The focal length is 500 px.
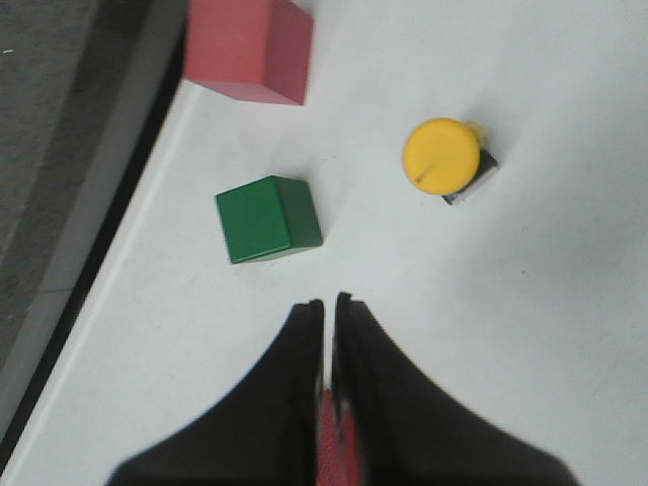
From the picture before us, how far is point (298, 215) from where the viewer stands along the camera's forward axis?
0.325m

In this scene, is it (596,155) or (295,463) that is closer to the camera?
(295,463)

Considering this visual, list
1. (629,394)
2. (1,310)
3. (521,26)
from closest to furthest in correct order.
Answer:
(629,394), (521,26), (1,310)

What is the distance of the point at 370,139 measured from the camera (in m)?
0.340

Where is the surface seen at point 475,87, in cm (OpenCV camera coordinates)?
(9.3, -8.2, 31.0)

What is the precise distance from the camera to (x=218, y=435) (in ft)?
0.203

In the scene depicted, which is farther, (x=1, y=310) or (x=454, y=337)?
(x=1, y=310)

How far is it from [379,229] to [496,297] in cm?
8.5

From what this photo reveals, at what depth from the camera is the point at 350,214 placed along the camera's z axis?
1.132 ft

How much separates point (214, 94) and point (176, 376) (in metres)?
0.231

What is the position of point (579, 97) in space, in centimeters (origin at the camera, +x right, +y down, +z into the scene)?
(14.4, -6.9, 28.3)

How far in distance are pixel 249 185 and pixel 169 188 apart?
125 mm

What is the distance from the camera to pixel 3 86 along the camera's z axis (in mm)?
363

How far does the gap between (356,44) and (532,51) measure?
0.372 ft

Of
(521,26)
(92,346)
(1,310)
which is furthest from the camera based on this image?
(92,346)

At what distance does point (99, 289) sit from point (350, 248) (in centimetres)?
24.9

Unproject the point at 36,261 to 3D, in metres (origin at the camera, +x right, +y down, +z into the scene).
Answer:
(-0.217, 0.031, 0.378)

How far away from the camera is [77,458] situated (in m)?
0.460

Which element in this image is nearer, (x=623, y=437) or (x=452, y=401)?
(x=452, y=401)

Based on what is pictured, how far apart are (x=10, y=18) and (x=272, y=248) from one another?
257 mm

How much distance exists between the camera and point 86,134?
353 mm

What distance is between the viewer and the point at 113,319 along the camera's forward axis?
44.4cm

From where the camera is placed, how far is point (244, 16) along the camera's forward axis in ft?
1.016
